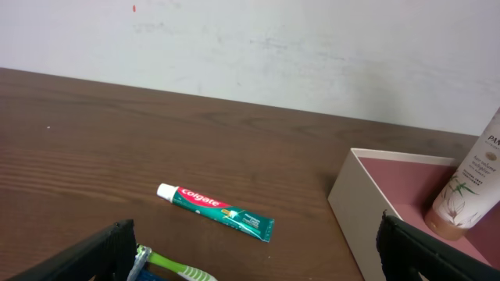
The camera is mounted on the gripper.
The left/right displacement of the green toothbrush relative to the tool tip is 75 mm left.
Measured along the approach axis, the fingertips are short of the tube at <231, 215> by 158 mm.
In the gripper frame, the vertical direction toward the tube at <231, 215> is down.
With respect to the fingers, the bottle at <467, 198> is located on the right.
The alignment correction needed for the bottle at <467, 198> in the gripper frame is 258 mm right and 122 mm down.
